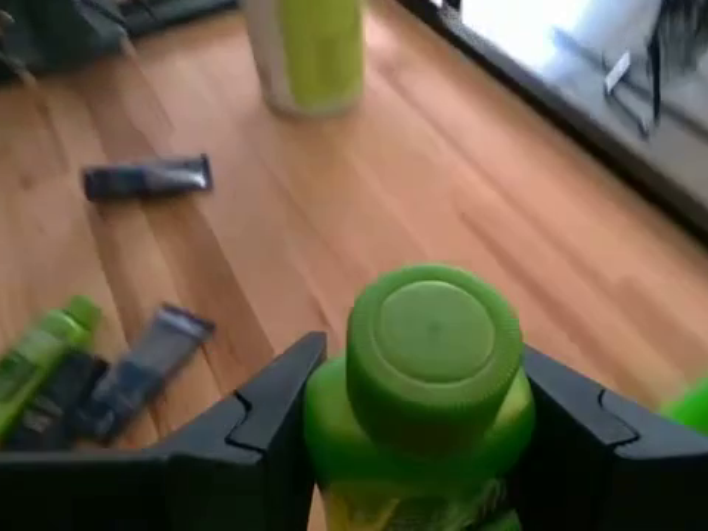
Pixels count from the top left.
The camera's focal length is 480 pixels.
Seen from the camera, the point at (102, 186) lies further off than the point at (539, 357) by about thirty-one centimetres.
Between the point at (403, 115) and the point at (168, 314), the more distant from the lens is the point at (403, 115).
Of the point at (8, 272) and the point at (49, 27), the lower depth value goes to the point at (8, 272).
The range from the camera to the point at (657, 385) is thirty centimetres.
